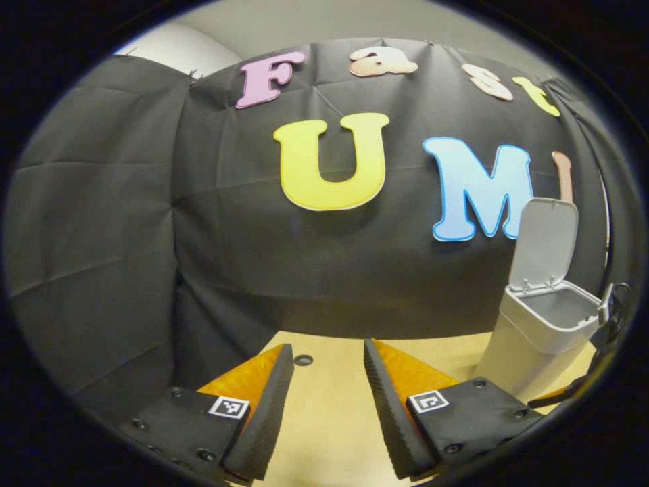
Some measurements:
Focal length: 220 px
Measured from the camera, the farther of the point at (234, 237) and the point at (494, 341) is the point at (234, 237).
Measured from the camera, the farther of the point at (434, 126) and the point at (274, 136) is the point at (274, 136).
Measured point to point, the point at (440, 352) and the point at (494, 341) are 12in apart.
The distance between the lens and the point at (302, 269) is 26in.
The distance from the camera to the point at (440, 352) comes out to 22in.
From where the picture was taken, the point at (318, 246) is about 25in away.
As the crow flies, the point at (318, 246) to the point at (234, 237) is 12in.
